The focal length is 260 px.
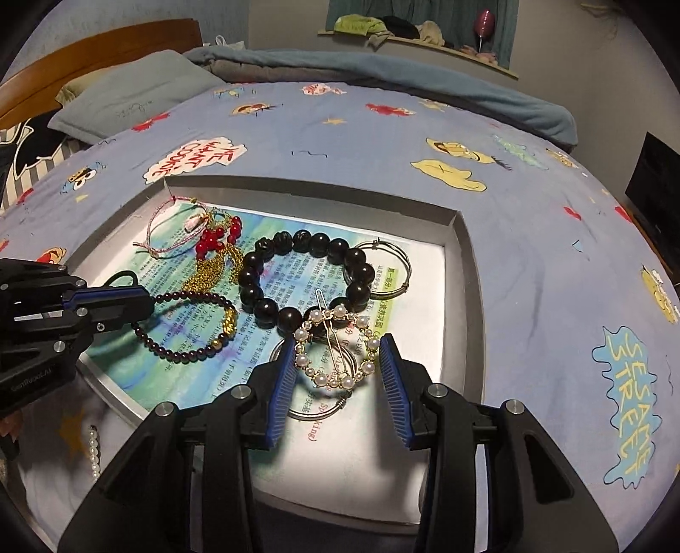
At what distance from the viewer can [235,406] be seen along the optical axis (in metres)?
0.07

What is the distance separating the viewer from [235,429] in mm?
61

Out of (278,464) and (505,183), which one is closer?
(278,464)

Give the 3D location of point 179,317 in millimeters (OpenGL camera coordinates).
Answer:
(-101, -25, -147)

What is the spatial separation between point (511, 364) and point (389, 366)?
0.09m

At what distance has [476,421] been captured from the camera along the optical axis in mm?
66

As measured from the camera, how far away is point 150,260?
18.1cm

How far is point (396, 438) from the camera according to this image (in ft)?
0.34

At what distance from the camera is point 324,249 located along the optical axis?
0.18 meters

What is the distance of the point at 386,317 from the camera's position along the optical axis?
151 millimetres

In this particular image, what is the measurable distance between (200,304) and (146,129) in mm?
630

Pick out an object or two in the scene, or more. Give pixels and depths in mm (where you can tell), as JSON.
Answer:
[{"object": "silver bangle", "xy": [391, 267]}, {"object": "silver hoop", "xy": [322, 408]}, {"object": "large black bead bracelet", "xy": [306, 277]}, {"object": "round pearl hair clip", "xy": [335, 345], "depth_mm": 136}, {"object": "pearl strand", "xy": [93, 451]}]

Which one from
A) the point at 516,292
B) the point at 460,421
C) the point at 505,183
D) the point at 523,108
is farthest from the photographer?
the point at 523,108

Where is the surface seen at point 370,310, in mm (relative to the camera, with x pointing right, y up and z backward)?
(20, -19, -154)

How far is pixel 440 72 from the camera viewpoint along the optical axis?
733 millimetres

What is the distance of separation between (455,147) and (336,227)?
336 millimetres

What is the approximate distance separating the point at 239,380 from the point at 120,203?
30.5 cm

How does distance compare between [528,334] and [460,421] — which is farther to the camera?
[528,334]
